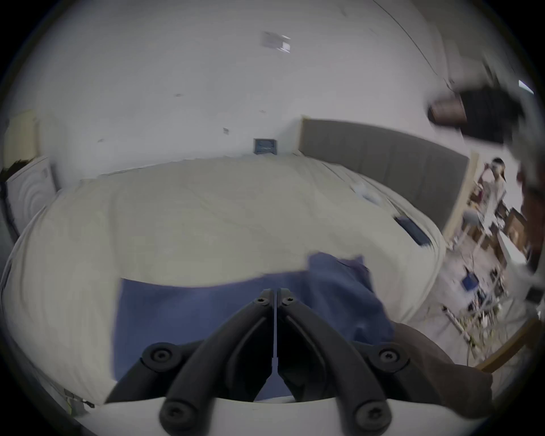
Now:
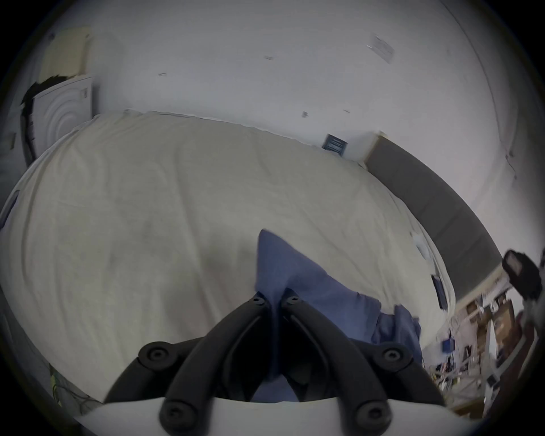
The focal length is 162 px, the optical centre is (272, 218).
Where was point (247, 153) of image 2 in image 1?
[168, 181]
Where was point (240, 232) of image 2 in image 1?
[145, 233]
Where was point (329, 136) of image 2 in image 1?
[255, 141]
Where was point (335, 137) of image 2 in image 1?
[262, 139]
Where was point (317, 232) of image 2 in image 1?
[214, 216]
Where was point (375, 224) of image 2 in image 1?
[295, 192]
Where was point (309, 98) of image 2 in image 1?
[224, 115]
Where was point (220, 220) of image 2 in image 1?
[133, 229]
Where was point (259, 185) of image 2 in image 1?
[169, 199]
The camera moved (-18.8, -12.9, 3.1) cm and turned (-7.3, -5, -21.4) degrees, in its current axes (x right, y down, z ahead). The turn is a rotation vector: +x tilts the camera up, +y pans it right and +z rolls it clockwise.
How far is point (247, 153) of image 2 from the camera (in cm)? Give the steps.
Same point in image 1: (168, 181)
Lens distortion: too large to triangulate
Estimated depth ≈ 51.9 cm
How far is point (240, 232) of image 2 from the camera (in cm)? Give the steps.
Same point in image 1: (145, 233)
Lens distortion: too large to triangulate
Estimated depth ≈ 27.8 cm
